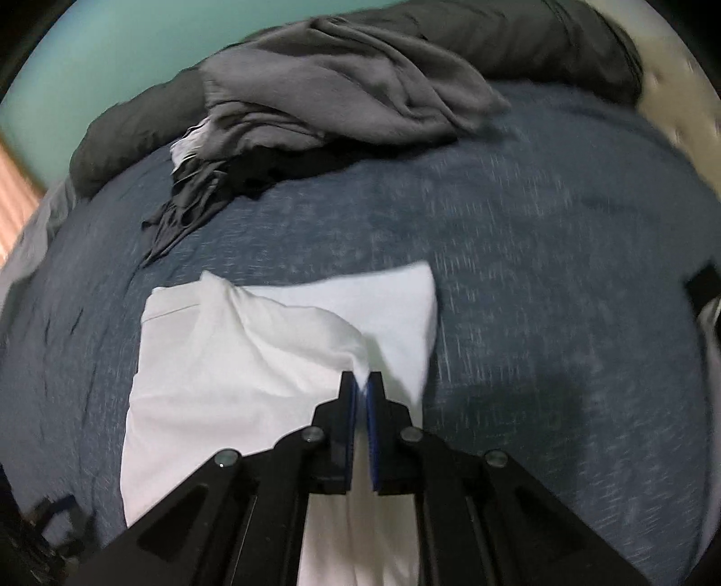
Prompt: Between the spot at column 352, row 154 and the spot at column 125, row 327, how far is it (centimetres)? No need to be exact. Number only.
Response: 28

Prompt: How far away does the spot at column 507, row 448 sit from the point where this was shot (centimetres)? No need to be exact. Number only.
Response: 11

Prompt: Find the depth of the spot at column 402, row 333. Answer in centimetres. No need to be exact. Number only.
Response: 14

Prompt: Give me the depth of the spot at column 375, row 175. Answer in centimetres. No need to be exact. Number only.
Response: 23

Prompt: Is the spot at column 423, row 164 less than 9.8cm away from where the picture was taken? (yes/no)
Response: No.

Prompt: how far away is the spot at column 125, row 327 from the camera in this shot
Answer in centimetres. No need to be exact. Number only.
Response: 19

